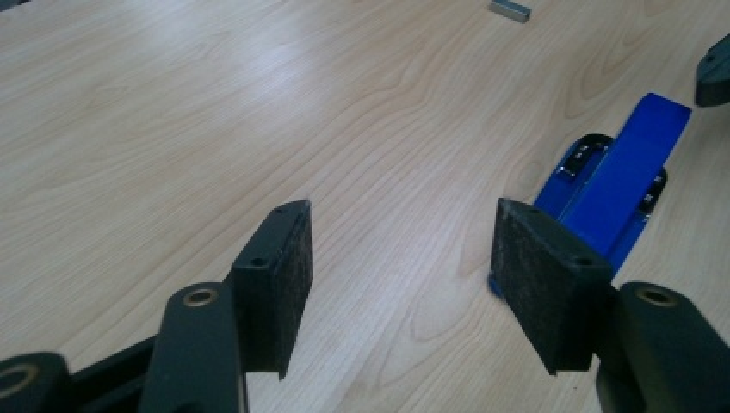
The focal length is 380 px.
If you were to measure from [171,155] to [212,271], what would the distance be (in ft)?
0.314

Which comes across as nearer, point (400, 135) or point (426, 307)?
point (426, 307)

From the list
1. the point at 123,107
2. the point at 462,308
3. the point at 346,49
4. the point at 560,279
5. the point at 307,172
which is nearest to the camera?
the point at 560,279

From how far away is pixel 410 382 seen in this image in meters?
0.173

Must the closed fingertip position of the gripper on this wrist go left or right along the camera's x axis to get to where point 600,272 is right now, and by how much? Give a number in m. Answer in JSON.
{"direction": "right", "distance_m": 0.033}

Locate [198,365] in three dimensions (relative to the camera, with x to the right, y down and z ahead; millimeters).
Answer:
(-23, 22, 52)

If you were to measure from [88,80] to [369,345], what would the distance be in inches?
11.79

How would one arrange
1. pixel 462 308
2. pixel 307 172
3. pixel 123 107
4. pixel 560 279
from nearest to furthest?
1. pixel 560 279
2. pixel 462 308
3. pixel 307 172
4. pixel 123 107

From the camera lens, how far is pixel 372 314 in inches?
7.52

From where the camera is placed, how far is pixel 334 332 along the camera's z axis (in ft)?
0.609

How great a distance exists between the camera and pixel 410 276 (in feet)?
0.663

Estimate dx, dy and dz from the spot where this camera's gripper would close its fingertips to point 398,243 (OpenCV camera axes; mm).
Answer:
(9, 13, 99)

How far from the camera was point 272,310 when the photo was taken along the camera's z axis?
2.83 inches

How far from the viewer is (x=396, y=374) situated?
0.574 ft

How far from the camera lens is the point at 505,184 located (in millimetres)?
236

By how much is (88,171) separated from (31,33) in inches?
7.61

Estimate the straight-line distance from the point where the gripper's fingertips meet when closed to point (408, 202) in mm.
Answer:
117

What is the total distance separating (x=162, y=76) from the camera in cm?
29.6

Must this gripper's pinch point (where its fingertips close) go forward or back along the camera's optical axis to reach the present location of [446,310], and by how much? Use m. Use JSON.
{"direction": "forward", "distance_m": 0.078}

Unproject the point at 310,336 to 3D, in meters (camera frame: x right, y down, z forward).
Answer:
(-0.027, 0.064, 0.185)

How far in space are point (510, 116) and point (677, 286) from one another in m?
0.144

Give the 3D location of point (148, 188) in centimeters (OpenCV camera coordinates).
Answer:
(-13.7, -1.2, 23.5)

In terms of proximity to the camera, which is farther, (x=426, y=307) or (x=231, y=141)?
(x=231, y=141)

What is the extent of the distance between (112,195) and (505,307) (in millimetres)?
241

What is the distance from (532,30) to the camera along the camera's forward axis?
32.9cm

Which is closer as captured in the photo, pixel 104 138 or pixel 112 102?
pixel 104 138

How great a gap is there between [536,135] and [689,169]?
0.320ft
